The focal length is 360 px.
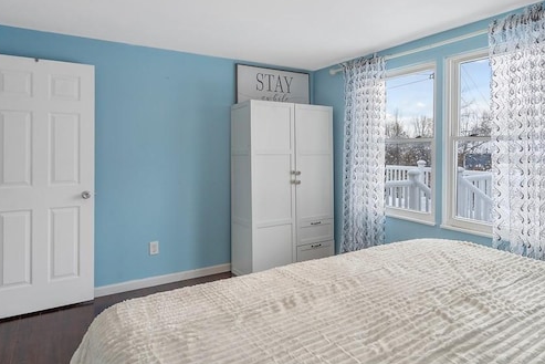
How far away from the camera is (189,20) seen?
9.26 ft

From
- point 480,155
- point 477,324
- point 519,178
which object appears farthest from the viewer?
point 480,155

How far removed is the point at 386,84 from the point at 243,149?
1.63 metres

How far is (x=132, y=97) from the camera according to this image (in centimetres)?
354

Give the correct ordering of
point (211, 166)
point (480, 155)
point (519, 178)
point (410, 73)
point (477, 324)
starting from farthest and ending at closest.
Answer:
point (211, 166), point (410, 73), point (480, 155), point (519, 178), point (477, 324)

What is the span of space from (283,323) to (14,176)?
2.74 metres

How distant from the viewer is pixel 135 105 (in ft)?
11.7

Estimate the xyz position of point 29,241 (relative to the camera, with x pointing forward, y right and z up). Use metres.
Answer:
(3.12, -1.95, -0.47)

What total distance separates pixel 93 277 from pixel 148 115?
155cm

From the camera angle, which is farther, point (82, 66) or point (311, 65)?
point (311, 65)

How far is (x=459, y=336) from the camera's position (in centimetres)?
121

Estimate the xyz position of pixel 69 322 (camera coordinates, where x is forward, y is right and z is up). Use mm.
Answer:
(3024, -1566, -1081)

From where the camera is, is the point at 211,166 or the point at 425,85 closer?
the point at 425,85

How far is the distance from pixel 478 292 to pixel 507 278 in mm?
303

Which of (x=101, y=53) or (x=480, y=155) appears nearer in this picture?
(x=480, y=155)

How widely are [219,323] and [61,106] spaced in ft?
8.68

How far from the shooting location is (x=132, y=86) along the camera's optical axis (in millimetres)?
3530

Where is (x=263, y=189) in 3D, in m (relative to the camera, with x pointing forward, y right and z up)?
(3.71, -0.08, -0.07)

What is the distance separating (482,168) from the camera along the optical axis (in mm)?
2832

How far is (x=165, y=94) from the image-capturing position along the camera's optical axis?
3.68 m

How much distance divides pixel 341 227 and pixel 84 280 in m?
2.57

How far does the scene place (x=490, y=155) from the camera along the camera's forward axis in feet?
8.99

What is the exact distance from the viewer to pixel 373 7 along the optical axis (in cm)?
246
